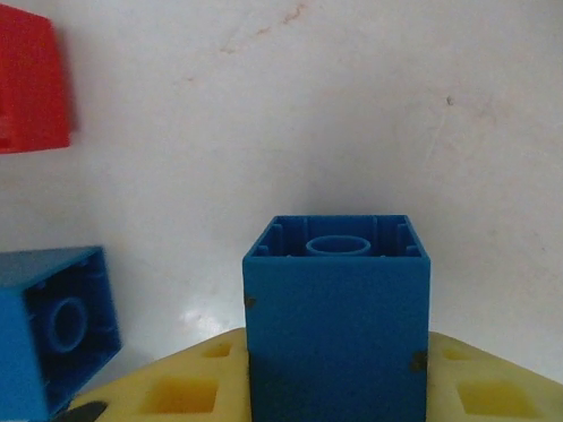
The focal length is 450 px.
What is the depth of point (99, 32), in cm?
11.2
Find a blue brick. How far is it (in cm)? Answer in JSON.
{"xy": [337, 284], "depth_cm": 7.3}
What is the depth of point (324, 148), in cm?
11.4
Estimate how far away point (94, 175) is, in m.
0.119
